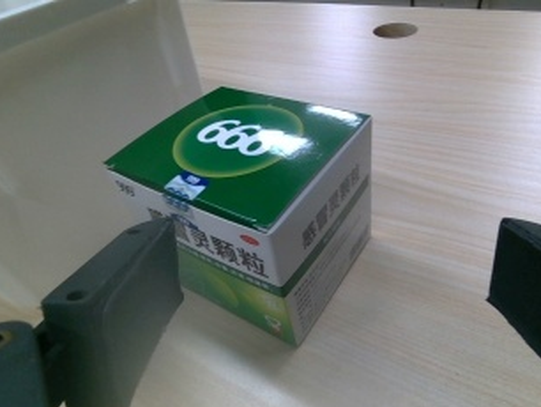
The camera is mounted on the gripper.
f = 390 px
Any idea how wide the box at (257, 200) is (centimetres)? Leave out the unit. 11.8
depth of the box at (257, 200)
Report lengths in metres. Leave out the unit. 0.132
